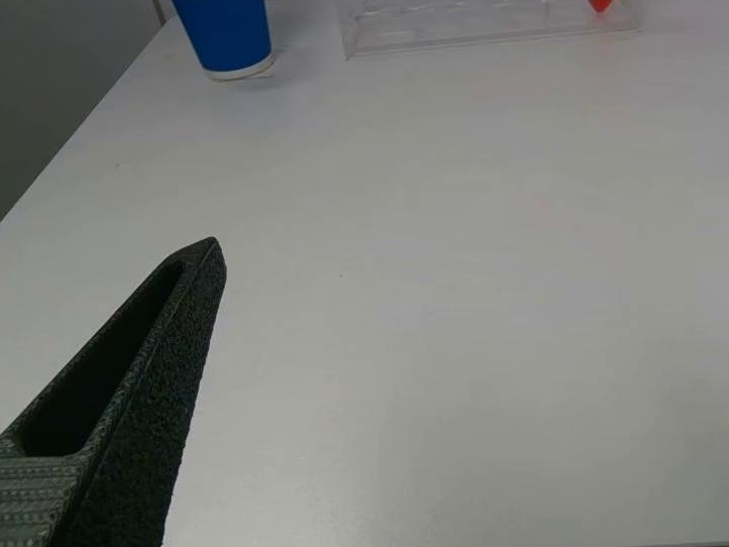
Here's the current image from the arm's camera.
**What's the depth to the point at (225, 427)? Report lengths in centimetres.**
It's about 27.2 centimetres away.

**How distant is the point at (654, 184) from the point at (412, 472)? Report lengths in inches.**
8.6 inches or so.

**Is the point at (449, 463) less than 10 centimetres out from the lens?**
no

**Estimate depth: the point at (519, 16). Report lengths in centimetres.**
Roughly 53.3 centimetres.

